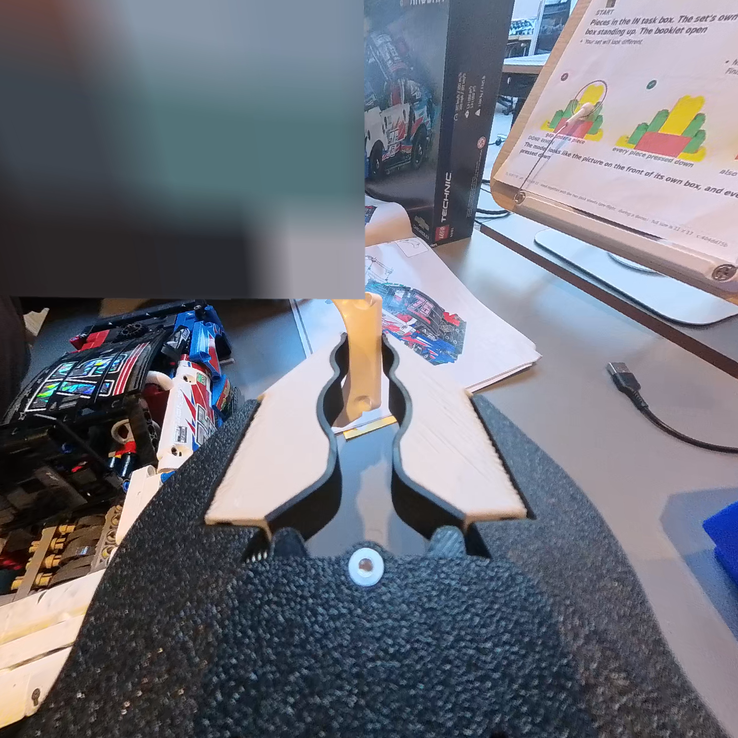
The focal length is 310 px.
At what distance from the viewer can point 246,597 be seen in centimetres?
4.8

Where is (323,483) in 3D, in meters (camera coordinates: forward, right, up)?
(0.069, -0.010, -0.026)

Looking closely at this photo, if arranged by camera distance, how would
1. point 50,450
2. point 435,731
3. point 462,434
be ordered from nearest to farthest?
point 435,731 → point 462,434 → point 50,450

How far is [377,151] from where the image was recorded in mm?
500

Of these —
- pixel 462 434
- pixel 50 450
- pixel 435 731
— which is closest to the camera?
pixel 435 731

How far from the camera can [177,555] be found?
5.6cm

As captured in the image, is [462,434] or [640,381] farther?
[640,381]

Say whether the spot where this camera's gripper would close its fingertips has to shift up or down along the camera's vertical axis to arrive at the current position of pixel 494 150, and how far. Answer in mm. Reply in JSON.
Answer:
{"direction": "up", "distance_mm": 589}

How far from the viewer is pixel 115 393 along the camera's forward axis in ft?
0.58

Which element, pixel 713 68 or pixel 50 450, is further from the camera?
pixel 713 68

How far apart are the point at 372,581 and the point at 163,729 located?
1.18 inches

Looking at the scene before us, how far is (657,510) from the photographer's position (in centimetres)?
19.0

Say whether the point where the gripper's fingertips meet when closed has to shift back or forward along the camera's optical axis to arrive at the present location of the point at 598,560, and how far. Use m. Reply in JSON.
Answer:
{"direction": "back", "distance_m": 0.096}

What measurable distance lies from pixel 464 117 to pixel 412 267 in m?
0.16

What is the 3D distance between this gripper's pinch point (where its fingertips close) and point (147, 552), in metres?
0.11

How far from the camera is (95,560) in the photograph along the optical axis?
14.3cm

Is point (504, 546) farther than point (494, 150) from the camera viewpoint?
No

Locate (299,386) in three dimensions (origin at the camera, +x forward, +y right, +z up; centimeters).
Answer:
(10.0, -2.2, -0.6)

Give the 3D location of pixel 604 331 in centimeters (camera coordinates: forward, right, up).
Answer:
(30.0, 22.8, 3.6)

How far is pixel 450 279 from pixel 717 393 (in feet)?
0.82

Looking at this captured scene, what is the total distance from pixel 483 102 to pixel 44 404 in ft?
1.51

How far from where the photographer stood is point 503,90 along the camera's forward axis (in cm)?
182.2

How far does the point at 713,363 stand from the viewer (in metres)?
0.27

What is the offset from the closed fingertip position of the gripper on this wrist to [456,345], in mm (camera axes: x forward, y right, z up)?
(145, 85, 9)

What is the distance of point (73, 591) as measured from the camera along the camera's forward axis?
0.410ft

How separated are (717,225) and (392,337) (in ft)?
0.96

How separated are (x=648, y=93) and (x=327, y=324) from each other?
353 millimetres
